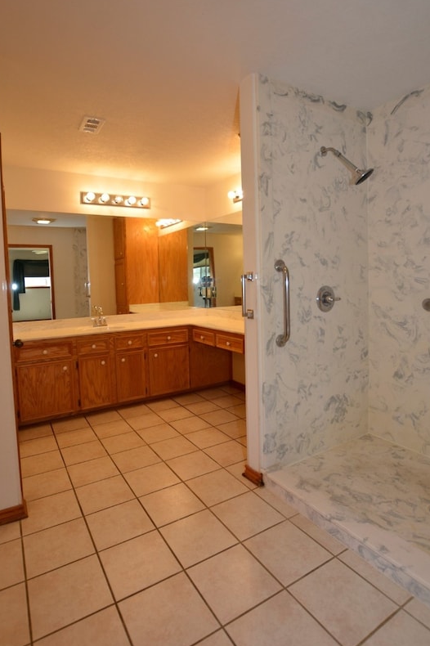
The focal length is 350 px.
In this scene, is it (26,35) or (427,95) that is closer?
(26,35)

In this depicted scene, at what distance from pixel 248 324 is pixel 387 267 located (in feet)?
3.79

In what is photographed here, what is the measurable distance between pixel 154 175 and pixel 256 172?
2131 millimetres

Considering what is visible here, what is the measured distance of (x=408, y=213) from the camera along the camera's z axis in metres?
2.37

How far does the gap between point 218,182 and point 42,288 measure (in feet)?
7.61

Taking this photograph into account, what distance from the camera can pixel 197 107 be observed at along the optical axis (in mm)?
2308

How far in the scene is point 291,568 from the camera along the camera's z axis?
5.35 feet

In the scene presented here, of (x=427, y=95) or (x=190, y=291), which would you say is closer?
(x=427, y=95)

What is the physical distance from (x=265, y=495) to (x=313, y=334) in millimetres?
1025

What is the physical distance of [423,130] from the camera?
7.28 ft

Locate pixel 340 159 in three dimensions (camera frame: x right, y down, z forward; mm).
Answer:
(807, -1058, 2240)

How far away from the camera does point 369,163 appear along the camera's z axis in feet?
8.27

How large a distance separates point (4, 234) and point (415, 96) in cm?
266

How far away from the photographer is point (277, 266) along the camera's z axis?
211 cm

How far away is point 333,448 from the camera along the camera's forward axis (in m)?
2.53

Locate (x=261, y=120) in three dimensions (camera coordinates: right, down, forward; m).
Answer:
(0.27, -1.18, 1.99)

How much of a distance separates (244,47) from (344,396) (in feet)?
7.37

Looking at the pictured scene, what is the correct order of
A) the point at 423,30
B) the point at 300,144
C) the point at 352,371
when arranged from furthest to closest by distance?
the point at 352,371 → the point at 300,144 → the point at 423,30

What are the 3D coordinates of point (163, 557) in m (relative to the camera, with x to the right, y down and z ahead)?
(-0.24, 1.08, 1.69)

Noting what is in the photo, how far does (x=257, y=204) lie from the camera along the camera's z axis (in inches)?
79.6

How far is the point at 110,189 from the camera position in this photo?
12.5ft

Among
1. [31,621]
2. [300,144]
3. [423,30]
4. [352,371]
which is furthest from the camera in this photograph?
[352,371]

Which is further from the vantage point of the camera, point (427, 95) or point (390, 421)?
point (390, 421)
